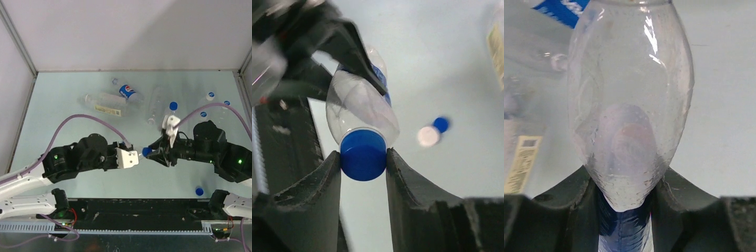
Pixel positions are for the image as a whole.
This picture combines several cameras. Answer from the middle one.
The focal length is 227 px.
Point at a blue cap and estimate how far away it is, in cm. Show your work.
Pixel: (363, 155)
Edges: (363, 129), (363, 180)
Size in pixels = 180 - 129 = 51 px
True size ~ 3.2 cm
Depth = focal length * true size / size in pixels = 227 * 3.2 / 51 = 14.2 cm
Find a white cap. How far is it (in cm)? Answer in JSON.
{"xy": [428, 135], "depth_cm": 44.3}
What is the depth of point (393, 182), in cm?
10.9
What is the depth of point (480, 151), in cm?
43.3
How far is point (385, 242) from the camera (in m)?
0.39
